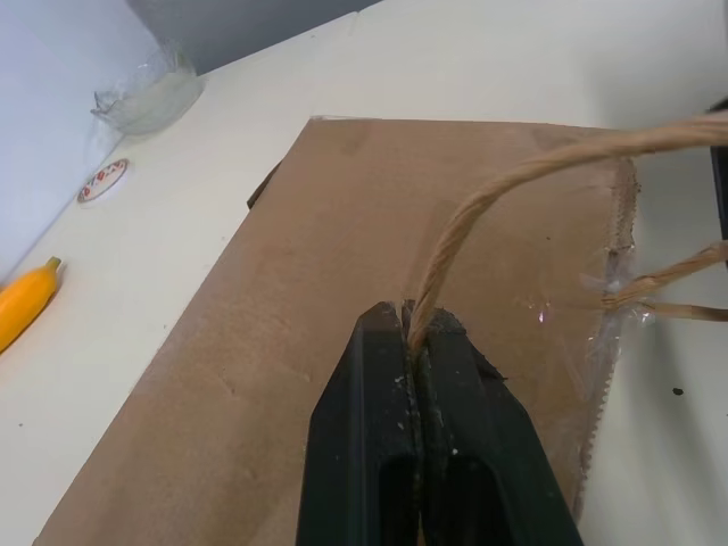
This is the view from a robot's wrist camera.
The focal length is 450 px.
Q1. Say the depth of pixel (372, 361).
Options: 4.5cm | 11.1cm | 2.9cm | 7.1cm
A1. 7.1cm

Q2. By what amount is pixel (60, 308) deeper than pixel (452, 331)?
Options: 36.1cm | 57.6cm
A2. 36.1cm

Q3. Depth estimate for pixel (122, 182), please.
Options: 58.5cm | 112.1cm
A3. 58.5cm

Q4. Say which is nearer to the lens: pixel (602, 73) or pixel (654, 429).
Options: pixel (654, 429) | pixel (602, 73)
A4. pixel (654, 429)

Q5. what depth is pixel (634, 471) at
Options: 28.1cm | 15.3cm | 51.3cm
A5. 15.3cm

